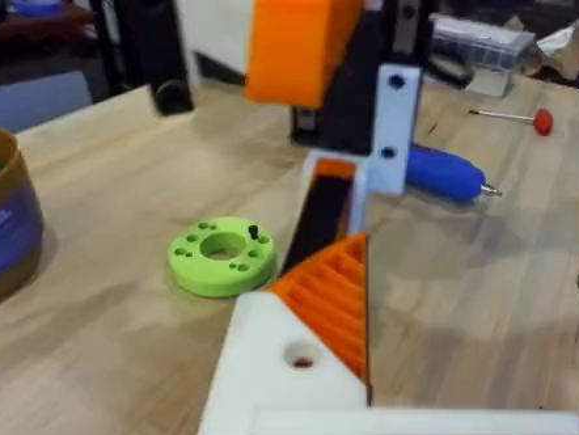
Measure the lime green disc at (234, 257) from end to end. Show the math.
True size: about 8.7 cm
Edges: (168, 257), (275, 257)
Size in the image = 275 - 168 = 107 px
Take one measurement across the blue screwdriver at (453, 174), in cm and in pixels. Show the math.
True size: about 4.5 cm
Edges: (446, 196), (460, 157)
Size in the image = sqrt((460 - 446)^2 + (196 - 157)^2) = 41 px
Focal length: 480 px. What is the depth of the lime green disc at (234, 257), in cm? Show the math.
Depth = focal length * true size / size in the image = 480 * 8.7 / 107 = 39.0 cm
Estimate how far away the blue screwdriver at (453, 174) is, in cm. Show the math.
Depth = focal length * true size / size in the image = 480 * 4.5 / 41 = 52.7 cm
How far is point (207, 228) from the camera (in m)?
0.423
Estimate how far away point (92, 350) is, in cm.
33.7
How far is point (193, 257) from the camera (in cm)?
39.2
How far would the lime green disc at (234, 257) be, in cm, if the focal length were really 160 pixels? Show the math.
Depth = focal length * true size / size in the image = 160 * 8.7 / 107 = 13.0 cm
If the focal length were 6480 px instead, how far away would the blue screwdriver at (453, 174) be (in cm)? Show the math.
Depth = focal length * true size / size in the image = 6480 * 4.5 / 41 = 711.2 cm
